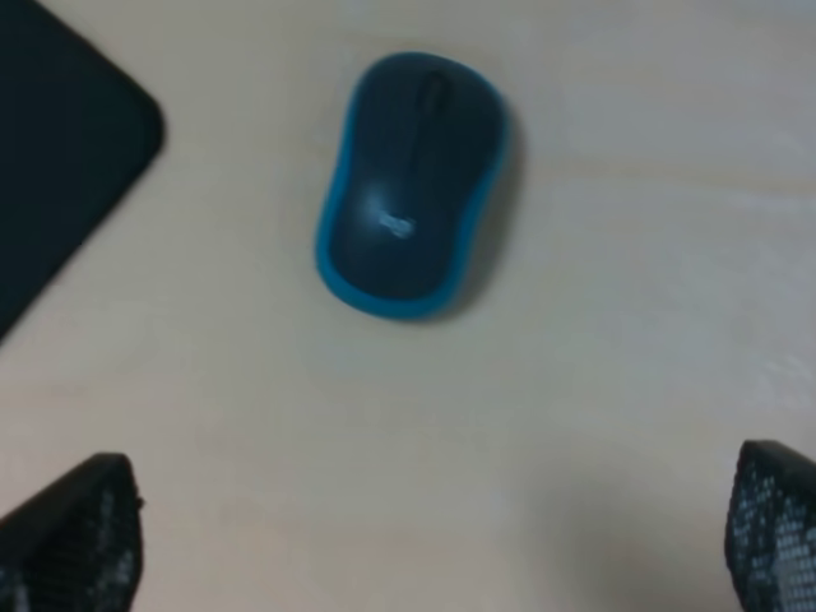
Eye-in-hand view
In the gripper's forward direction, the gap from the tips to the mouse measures 17 cm.
